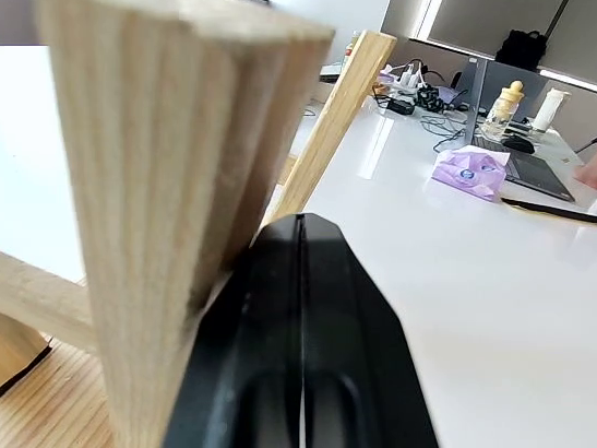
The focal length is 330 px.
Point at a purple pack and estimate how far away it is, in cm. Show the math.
Pixel: (469, 168)
Edge pixels: (463, 192), (476, 148)
Span in pixels = sqrt((476 - 463)^2 + (192 - 148)^2) = 46 px
True span ≈ 9.0 cm
Distance = focal length * true span / span in pixels = 330 * 9.0 / 46 = 64.6 cm
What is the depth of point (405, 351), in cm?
6.0
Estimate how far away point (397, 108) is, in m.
1.15
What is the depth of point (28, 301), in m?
0.10
